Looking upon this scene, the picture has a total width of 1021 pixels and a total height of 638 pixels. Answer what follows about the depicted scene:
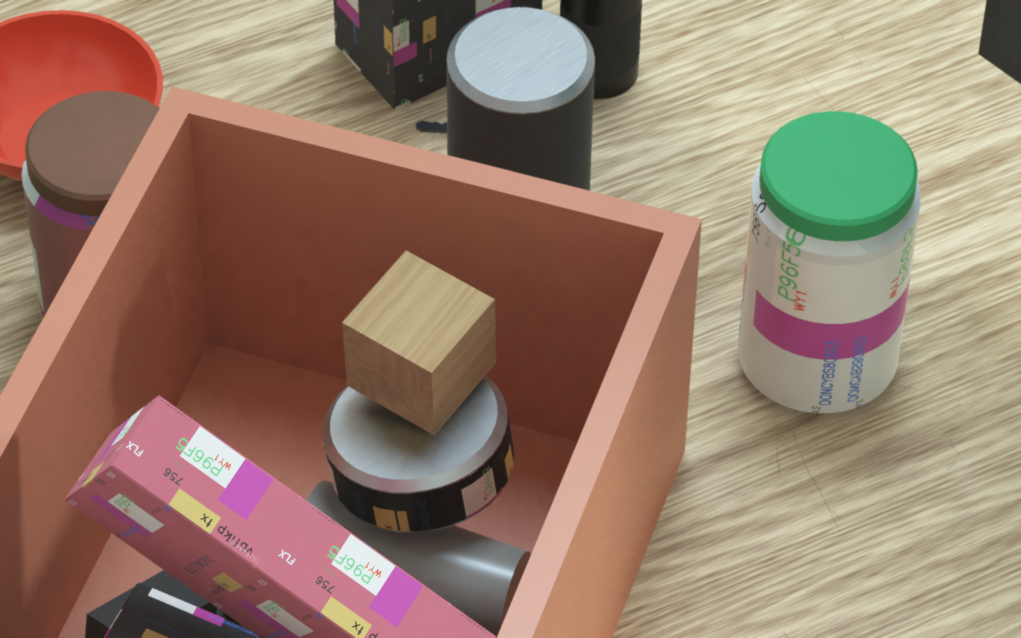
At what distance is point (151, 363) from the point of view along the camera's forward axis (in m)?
1.712

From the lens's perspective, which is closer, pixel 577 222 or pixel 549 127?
pixel 577 222

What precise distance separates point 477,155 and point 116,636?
1.232 ft

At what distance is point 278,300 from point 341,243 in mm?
64

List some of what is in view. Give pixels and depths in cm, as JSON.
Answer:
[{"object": "can", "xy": [418, 462], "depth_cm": 160.2}]

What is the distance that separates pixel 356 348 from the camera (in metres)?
1.599

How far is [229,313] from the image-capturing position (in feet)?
5.813

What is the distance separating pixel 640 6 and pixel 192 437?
0.523m

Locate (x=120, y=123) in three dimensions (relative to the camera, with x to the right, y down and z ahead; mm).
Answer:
(-190, -95, 1736)

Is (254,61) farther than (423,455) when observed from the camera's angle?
Yes

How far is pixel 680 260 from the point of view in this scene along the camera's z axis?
1.611 metres

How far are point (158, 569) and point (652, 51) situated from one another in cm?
43.0

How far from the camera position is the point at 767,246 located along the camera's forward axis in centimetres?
169.7

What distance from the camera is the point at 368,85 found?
191.8 cm

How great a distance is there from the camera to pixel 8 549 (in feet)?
5.169

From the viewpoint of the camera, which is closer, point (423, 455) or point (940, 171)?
point (423, 455)

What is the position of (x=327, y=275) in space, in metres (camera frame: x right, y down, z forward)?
(-0.088, -0.021, 1.724)

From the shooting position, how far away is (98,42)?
6.235ft
